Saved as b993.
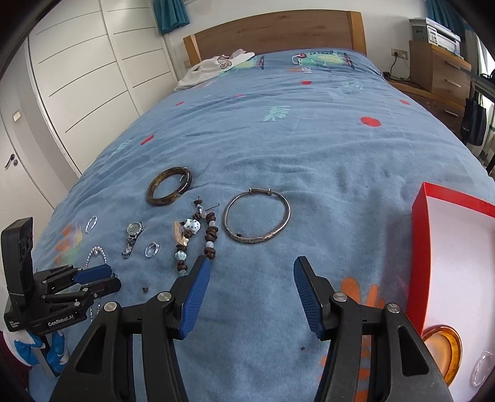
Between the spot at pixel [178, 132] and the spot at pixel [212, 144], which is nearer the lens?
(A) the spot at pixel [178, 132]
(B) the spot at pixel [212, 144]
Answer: (B)
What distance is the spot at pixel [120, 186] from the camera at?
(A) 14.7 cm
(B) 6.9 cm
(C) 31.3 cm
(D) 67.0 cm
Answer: (C)
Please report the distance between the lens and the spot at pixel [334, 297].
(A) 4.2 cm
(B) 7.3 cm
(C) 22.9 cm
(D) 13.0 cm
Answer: (B)
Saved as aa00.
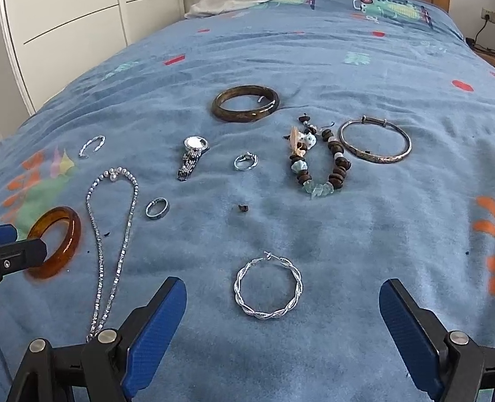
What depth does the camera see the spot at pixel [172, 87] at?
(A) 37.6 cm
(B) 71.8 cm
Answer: (A)
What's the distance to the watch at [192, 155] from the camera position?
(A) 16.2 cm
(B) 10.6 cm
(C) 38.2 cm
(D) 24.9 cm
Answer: (D)
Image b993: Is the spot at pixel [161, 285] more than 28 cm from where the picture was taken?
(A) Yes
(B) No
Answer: (B)
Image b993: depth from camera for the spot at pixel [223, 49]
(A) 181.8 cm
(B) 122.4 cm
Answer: (B)
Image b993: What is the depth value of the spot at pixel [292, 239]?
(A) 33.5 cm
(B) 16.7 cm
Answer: (B)
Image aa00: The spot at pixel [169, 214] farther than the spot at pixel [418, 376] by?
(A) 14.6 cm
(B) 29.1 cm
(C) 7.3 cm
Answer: (A)
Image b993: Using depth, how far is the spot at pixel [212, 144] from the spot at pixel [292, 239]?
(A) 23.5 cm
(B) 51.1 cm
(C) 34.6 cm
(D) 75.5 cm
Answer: (A)
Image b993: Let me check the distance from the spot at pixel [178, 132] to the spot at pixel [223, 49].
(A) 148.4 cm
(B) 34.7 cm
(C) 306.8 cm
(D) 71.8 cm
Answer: (A)
